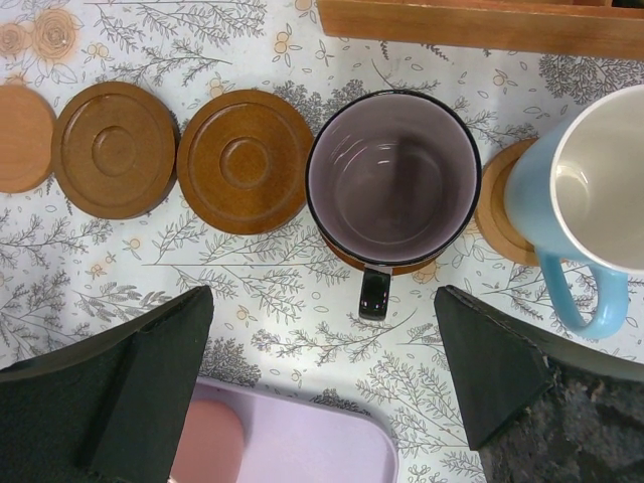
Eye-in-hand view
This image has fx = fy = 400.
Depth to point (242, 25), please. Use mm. 303 millimeters from the camera.
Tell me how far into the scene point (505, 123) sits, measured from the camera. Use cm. Point (505, 123) sits about 27.9 centimeters away.
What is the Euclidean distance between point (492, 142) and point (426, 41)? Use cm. roughly 8.7 centimeters
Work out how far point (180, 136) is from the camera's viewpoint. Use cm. Looks like 31.2 centimeters.
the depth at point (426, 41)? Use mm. About 281 millimeters.
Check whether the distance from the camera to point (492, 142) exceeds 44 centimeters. Nope
